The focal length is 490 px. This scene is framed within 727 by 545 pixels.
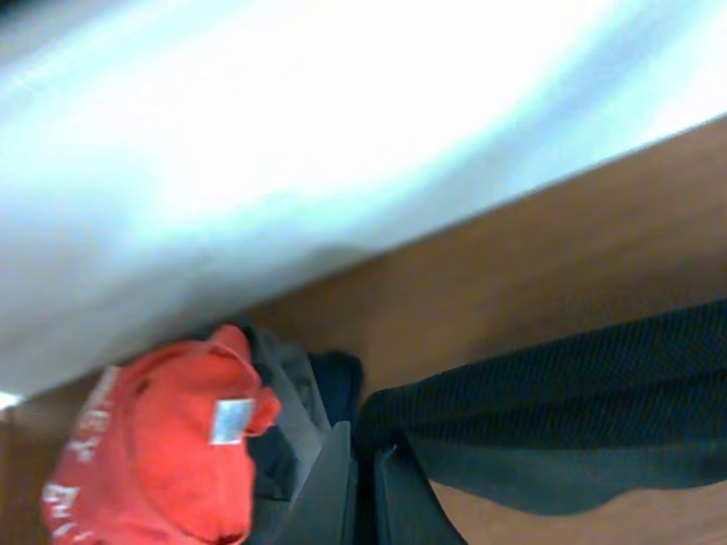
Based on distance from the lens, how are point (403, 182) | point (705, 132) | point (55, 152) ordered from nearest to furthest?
point (55, 152) → point (403, 182) → point (705, 132)

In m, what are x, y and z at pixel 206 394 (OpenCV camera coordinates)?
(-0.128, 0.100, 0.404)

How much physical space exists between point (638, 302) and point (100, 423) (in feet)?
1.743

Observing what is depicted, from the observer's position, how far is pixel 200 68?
354 millimetres

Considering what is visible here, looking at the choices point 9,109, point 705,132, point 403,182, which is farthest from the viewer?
point 705,132

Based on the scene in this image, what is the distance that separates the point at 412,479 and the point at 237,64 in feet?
1.167

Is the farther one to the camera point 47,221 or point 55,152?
point 47,221

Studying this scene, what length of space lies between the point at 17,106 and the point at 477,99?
36.5 centimetres

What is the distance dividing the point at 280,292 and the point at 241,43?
0.355 m

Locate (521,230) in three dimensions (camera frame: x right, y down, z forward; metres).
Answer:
(0.188, -0.049, 0.580)

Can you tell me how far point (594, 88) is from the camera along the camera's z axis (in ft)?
1.564

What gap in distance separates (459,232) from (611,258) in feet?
0.566

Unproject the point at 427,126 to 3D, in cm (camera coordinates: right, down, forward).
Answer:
(6.1, -13.8, 46.4)

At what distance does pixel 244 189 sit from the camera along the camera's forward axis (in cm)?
47.2

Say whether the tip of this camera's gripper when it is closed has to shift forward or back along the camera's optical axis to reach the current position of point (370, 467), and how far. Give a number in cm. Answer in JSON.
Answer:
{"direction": "back", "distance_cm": 2.0}

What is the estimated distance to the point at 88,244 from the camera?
479 millimetres

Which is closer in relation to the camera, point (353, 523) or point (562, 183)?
point (353, 523)

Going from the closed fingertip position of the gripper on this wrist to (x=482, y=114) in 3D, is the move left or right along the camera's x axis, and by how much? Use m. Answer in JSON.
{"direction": "right", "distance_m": 0.113}

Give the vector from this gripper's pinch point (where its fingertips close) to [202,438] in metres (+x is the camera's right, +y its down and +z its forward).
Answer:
(-0.127, 0.096, 0.292)

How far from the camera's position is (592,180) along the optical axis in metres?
0.578

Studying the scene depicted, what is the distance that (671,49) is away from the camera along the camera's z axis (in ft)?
1.504

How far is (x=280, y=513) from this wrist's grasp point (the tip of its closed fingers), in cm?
37.5

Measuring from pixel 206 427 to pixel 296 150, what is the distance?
0.247 meters

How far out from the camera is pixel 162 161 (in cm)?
41.7

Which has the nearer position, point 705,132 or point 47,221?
point 47,221

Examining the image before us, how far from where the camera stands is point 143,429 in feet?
1.317

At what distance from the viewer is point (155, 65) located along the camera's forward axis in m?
0.344
